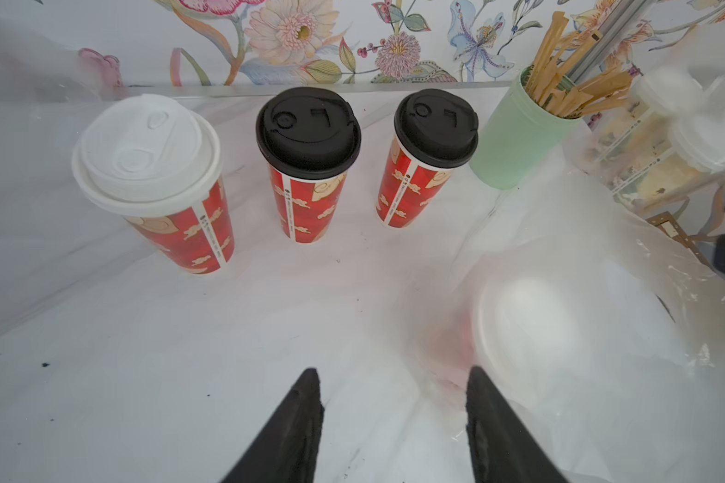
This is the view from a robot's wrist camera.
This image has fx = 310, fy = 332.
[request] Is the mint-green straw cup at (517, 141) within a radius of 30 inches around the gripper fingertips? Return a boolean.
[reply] true
